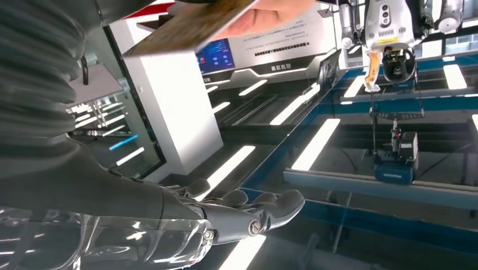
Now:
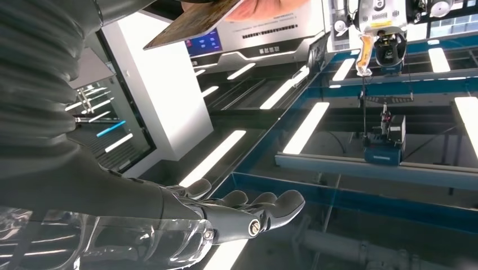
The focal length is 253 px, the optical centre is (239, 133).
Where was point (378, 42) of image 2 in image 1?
[386, 58]
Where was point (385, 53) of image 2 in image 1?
[394, 69]
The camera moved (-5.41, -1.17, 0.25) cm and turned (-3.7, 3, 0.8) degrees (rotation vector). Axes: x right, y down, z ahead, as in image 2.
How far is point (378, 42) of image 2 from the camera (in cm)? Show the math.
Same point in image 1: (386, 58)
Lens distortion: small
With the camera's turn undone = (386, 58) rotated by (3.7, -3, -0.8) degrees = (371, 40)
Shift in x = 371 - 378 = -7 px, too small to triangulate
Estimated depth ≈ 183.0 cm
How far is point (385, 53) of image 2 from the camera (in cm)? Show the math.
Same point in image 1: (394, 69)
Lens distortion: small
With the camera's turn undone = (394, 69) rotated by (3.7, -3, -0.8) degrees = (378, 51)
Shift in x = 378 - 385 = -7 px, too small to triangulate
Estimated depth ≈ 187.2 cm
